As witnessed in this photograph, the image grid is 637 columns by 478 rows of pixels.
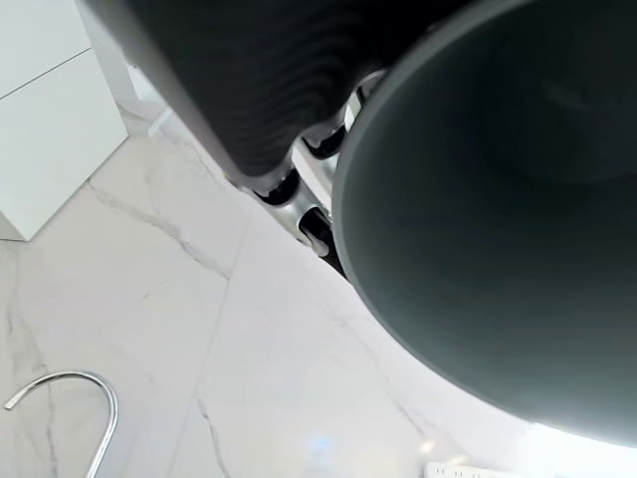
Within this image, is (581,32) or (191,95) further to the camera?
(581,32)

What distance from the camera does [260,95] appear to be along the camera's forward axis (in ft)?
0.197

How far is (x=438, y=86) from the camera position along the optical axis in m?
0.113

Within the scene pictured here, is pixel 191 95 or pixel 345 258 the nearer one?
pixel 191 95

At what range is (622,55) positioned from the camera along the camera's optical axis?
125 mm

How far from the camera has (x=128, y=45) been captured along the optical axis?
0.055m

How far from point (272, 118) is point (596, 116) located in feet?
0.530

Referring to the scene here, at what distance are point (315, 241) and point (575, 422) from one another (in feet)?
0.380

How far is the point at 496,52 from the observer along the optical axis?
12.8cm

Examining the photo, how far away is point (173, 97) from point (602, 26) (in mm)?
163

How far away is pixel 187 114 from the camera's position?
0.067 m

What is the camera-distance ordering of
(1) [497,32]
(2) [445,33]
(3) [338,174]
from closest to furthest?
(2) [445,33] → (3) [338,174] → (1) [497,32]

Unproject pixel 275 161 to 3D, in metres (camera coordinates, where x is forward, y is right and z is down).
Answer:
(0.084, -0.013, -0.026)

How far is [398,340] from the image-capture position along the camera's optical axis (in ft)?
0.371

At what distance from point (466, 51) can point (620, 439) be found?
0.138 metres

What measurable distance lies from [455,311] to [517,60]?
11.2cm

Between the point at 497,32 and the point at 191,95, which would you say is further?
the point at 497,32

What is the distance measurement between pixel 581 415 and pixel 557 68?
14.3 centimetres

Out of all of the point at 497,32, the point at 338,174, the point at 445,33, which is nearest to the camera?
the point at 445,33

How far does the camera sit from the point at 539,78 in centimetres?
14.2

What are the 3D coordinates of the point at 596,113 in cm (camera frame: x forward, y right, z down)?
(14.3, 12.5, -6.6)

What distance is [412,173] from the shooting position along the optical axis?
4.86 inches

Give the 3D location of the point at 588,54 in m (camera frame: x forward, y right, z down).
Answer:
(0.132, 0.113, -0.087)
